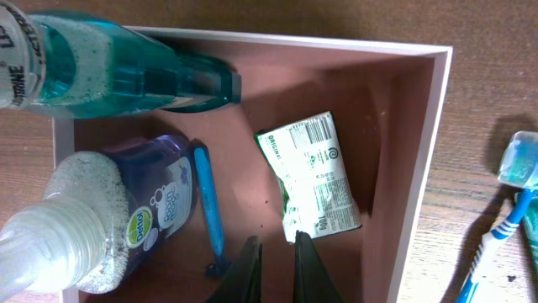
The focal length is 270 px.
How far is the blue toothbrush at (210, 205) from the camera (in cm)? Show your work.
Physical size ≈ 11.9 cm
Edges: (205, 146), (218, 277)
Size in the image = √((218 − 205)² + (277 − 146)²) = 132 px
Depth = focal length × physical size / size in the image = 270 × 11.9 / 132 = 24.3 cm
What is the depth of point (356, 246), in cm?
21.7
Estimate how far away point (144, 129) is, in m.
0.23
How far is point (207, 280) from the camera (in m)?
0.24
